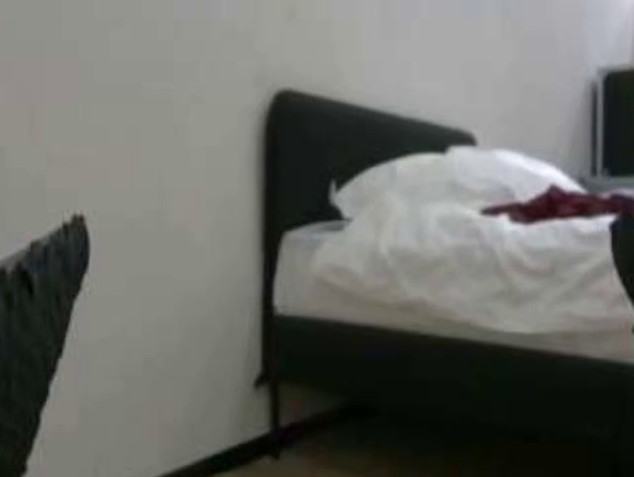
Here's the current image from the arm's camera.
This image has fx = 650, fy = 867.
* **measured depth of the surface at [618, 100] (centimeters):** 465.0
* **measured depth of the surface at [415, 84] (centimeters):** 262.8
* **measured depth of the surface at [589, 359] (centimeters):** 135.8
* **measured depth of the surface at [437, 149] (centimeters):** 268.7
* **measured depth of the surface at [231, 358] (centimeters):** 184.9
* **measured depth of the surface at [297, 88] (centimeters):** 204.7
